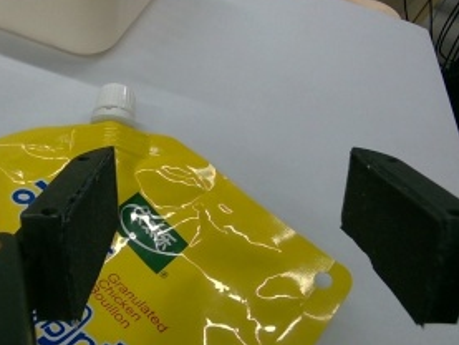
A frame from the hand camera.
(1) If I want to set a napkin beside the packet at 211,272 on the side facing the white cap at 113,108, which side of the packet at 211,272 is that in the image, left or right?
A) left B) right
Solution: A
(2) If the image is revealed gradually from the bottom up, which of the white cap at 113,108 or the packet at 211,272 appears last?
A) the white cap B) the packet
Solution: A
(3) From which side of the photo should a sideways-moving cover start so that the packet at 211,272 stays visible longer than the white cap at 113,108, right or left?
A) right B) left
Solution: B
